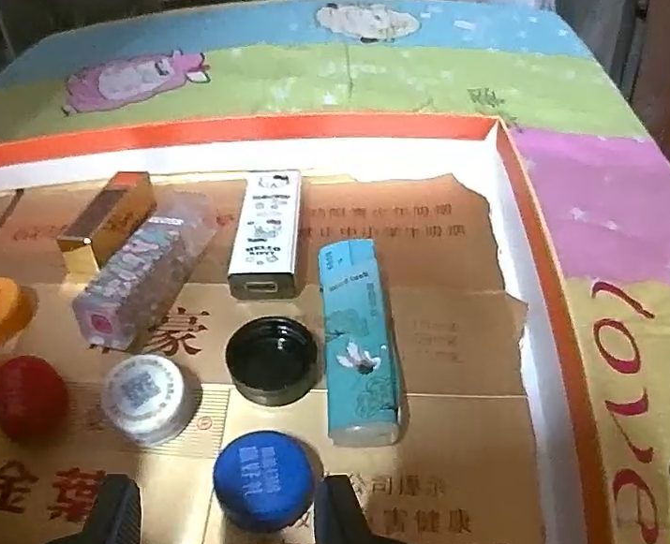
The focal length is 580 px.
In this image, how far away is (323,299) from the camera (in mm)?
208

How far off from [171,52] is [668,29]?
32.36 inches

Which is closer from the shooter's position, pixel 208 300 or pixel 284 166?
pixel 208 300

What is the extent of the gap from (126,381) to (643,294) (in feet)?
0.70

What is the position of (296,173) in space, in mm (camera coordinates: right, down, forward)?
(-17, -46, 269)

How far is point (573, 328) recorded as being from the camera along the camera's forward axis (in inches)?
6.78

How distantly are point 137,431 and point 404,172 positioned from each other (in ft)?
0.58

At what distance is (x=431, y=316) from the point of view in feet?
0.70

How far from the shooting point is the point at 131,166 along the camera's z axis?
287mm

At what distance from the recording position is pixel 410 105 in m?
0.35

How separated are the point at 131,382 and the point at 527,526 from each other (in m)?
0.14

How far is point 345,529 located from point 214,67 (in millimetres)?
377

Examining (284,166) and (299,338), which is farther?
(284,166)

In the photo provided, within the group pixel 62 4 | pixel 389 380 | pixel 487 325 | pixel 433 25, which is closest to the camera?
pixel 389 380

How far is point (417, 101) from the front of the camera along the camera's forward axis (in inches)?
13.78

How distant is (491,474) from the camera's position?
0.557 ft

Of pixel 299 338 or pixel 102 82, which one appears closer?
pixel 299 338

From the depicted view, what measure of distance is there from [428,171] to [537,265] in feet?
0.29

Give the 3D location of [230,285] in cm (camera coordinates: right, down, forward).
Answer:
(-3.9, 0.5, 21.6)

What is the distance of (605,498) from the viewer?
5.22 inches

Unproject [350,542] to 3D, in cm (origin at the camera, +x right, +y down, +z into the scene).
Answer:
(0.4, 4.6, 9.2)

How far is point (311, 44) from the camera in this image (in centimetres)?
42.5

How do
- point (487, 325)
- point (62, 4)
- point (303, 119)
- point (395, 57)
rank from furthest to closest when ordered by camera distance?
point (62, 4) > point (395, 57) > point (303, 119) > point (487, 325)
